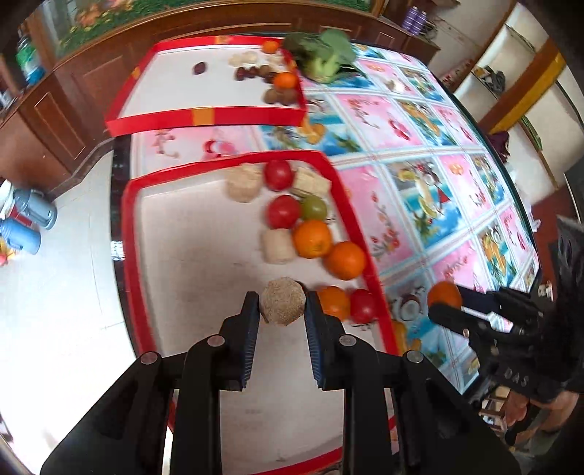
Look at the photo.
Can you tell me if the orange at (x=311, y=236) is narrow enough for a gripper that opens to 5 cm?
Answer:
yes
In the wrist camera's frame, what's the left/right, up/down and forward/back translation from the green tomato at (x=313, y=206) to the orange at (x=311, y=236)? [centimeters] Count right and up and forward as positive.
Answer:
(-0.5, -2.8, -2.0)
